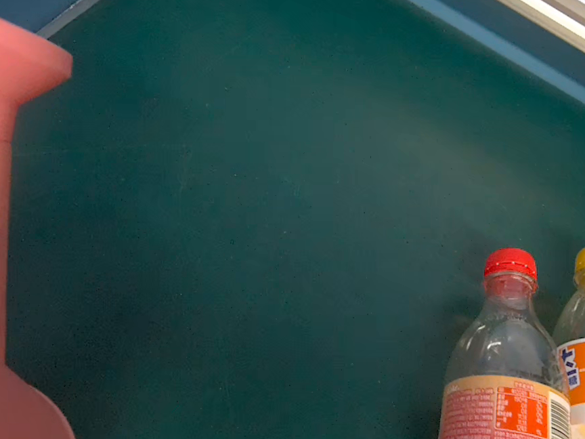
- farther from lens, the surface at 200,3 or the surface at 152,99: surface at 200,3
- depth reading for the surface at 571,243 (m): 0.300
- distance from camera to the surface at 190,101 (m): 0.310
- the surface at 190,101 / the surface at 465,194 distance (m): 0.189
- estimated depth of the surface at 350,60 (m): 0.354
